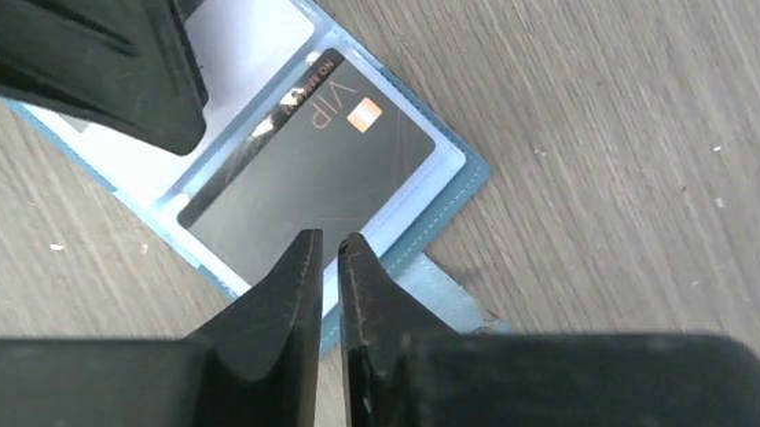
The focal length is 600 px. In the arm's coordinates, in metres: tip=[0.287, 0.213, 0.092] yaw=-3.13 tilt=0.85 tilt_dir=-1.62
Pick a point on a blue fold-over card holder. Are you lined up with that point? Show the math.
Blue fold-over card holder: at (327, 154)
Going straight down, the gripper lands at: (318, 217)
Gap right in the picture: about 0.003 m
Gap up in the picture: about 0.023 m
Picture right, in the arm's axes = (cos(yaw), sin(yaw)) = (cos(-3.13), sin(-3.13)) = (-1.000, -0.012)
Picture up, in the arm's axes = (-sin(yaw), cos(yaw)) = (0.012, -1.000)
Move = gap right * picture right + gap up * picture up = 0.003 * (-1.000, -0.012) + 0.023 * (0.012, -1.000) = (-0.003, -0.023) m
Goal = tip + move = (0.287, 0.213) + (-0.003, -0.023) = (0.284, 0.190) m
Distance to move = sqrt((-0.003)^2 + (-0.023)^2) = 0.023 m
Lined up (within 0.02 m)? 0.023 >= 0.02, so no
